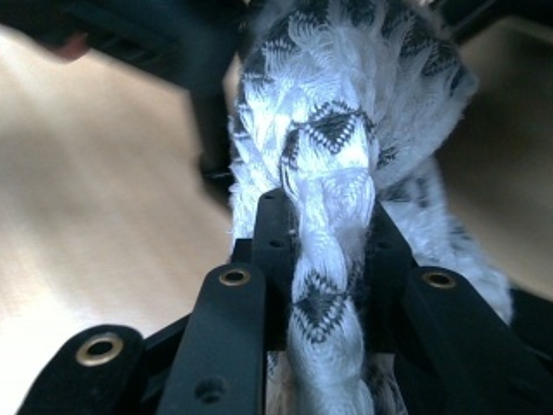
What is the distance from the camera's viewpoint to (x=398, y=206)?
0.343 ft

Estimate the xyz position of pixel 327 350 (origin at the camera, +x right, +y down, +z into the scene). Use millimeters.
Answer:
(9, 26, 69)

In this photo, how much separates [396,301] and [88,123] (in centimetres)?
17.6

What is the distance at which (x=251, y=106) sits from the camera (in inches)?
3.89

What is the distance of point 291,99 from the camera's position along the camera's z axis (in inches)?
3.59

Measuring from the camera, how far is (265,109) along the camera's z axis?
0.315ft

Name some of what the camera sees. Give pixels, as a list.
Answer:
- white rope [334, 173]

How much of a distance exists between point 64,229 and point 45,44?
0.271ft

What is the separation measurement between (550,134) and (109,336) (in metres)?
0.197

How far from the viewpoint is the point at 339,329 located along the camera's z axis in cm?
6.9

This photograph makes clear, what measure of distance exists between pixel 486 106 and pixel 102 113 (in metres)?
0.195

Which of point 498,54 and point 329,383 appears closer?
point 329,383

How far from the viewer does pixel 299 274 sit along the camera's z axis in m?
0.075

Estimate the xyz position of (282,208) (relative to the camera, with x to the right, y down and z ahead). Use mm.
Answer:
(2, 0, 91)

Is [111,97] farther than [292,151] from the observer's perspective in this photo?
Yes

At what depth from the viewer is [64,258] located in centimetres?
14.3

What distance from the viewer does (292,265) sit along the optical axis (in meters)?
0.078
